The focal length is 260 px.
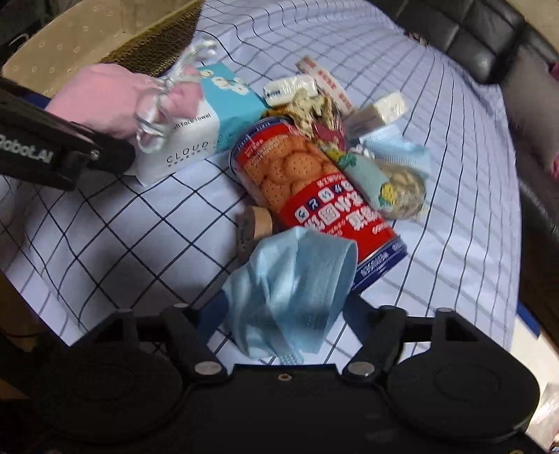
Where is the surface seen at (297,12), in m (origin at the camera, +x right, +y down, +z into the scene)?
(0.021, -0.408, 0.361)

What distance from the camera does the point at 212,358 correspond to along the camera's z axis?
6.0 centimetres

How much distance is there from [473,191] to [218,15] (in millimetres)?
477

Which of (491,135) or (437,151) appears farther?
(491,135)

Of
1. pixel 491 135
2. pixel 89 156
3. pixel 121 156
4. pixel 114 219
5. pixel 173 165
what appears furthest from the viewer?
pixel 491 135

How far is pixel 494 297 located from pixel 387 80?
358 mm

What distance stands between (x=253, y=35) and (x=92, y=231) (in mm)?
358

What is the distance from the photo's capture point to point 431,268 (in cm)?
23.2

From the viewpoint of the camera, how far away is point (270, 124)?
0.198 meters

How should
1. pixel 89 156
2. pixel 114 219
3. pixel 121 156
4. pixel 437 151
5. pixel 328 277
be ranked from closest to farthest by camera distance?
pixel 89 156 → pixel 121 156 → pixel 328 277 → pixel 114 219 → pixel 437 151

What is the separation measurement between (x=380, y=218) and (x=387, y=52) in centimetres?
46.0

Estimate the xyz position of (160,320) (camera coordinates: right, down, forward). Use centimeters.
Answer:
(-4.5, 3.2, 8.1)

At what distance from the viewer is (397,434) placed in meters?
0.034

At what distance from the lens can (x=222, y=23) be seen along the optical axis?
0.293m

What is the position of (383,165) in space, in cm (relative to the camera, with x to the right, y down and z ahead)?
(8.3, -5.5, 20.8)

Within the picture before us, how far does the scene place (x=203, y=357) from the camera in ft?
0.197

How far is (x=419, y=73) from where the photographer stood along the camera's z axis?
1.357 ft

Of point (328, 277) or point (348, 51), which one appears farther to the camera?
point (348, 51)

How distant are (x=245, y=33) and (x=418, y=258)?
390 millimetres

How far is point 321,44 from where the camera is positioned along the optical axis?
0.358 meters

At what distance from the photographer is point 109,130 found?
0.092 meters

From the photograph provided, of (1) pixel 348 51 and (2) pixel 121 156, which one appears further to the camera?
(1) pixel 348 51

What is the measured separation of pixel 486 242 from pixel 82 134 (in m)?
0.381
